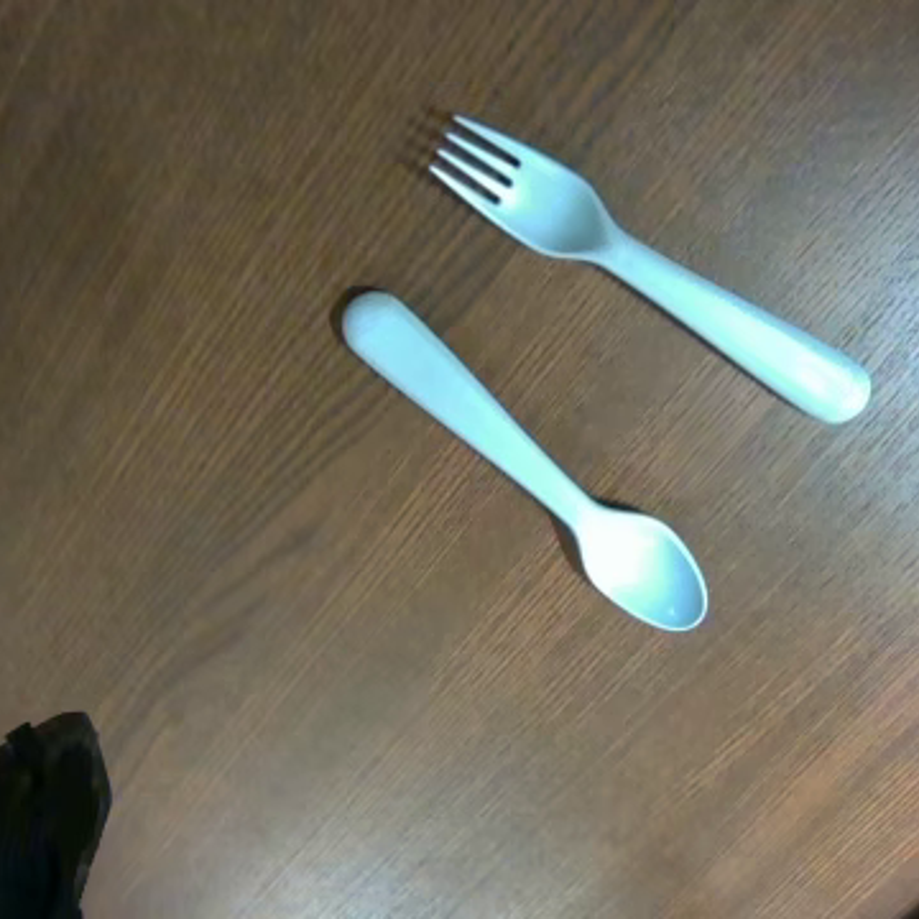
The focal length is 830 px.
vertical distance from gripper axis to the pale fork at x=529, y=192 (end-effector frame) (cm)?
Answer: 4.0 centimetres up.
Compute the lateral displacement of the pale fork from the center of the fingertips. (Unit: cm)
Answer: 0.7 centimetres right.
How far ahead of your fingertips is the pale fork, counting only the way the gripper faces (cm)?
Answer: 18.9 centimetres.
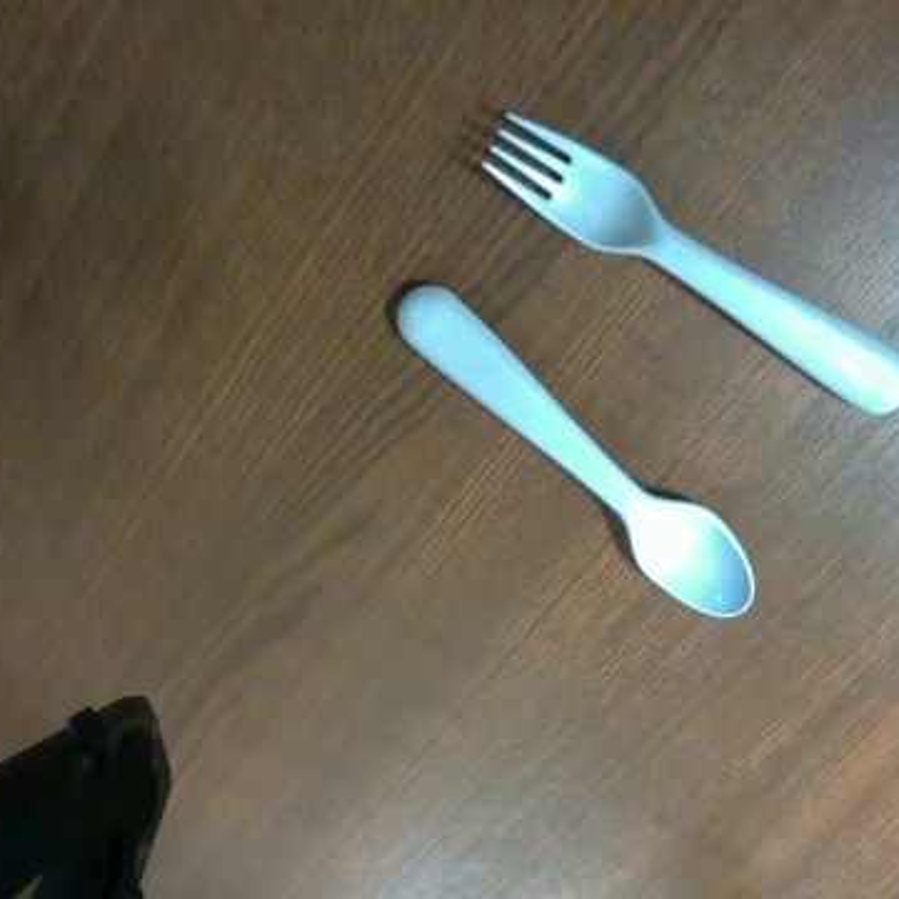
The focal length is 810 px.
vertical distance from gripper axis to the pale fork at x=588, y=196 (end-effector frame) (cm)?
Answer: 3.8 centimetres up.
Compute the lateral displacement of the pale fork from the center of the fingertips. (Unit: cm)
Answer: 0.9 centimetres right.
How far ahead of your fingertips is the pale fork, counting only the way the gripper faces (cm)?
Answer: 18.9 centimetres.
